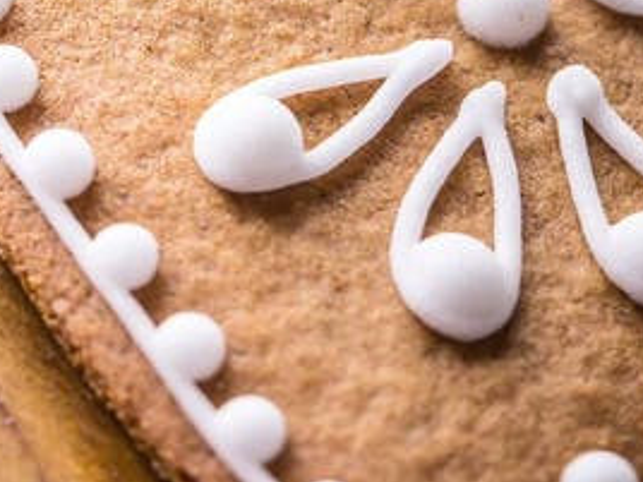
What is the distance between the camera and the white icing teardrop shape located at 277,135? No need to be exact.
approx. 0.23 meters
